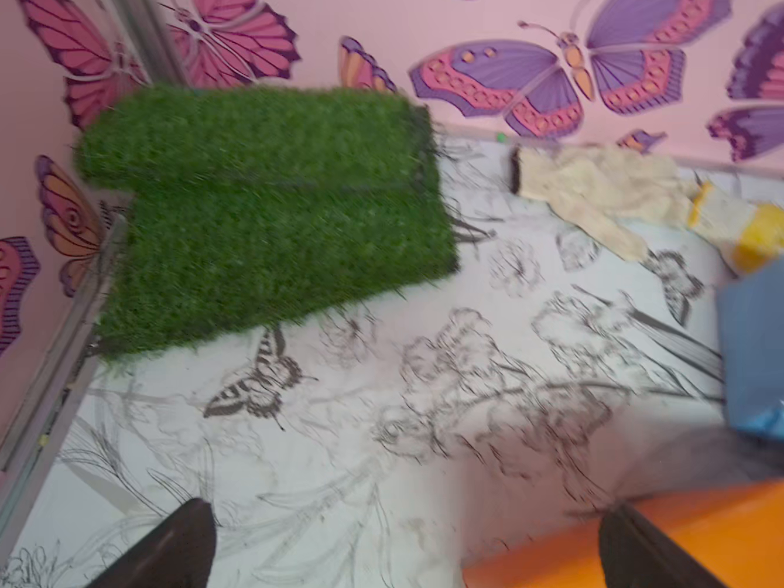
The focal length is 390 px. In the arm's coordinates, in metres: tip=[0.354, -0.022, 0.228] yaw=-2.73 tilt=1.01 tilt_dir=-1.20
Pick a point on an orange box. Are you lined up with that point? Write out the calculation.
Orange box: pixel (750, 532)
Spot straight below the gripper: (386, 542)
Gap right in the picture ~ 0.186 m
Gap up in the picture ~ 0.002 m
Picture right, in the arm's axes = (cos(yaw), sin(yaw)) = (cos(-2.73), sin(-2.73)) = (-0.916, -0.400)
Picture up, in the arm's axes = (-sin(yaw), cos(yaw)) = (0.400, -0.916)
Move = gap right * picture right + gap up * picture up = 0.186 * (-0.916, -0.400) + 0.002 * (0.400, -0.916) = (-0.170, -0.076) m
Goal = tip + move = (0.354, -0.022) + (-0.170, -0.076) = (0.184, -0.098) m
Distance to move = sqrt((-0.170)**2 + (-0.076)**2) = 0.186 m
Lined up (within 0.02 m)? 0.186 >= 0.02, so no
